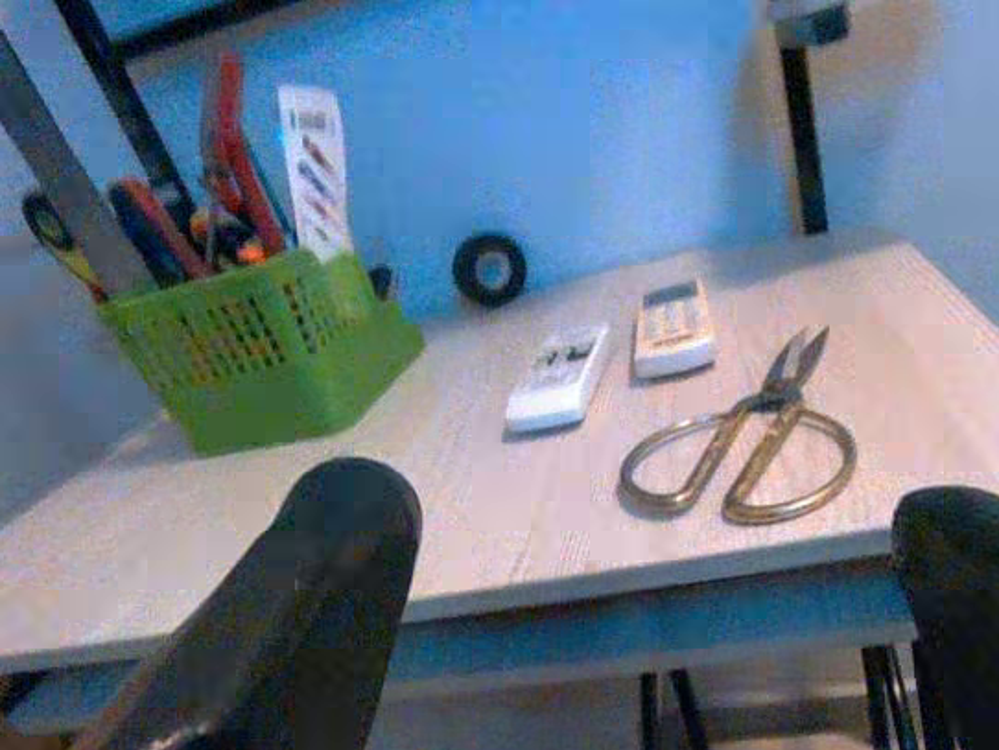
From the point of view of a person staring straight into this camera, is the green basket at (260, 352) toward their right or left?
Right
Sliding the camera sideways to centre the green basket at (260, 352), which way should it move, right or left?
Left
